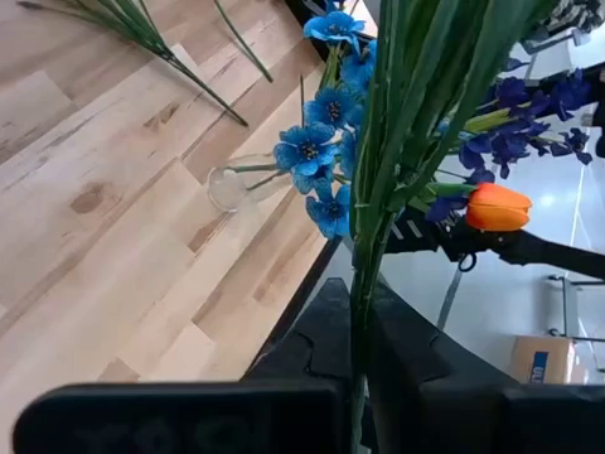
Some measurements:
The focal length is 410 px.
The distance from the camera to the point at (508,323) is 10 ft.
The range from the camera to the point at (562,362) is 9 ft.
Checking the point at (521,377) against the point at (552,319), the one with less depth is the point at (521,377).
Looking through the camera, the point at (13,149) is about 1 ft away.
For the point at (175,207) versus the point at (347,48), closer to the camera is the point at (347,48).
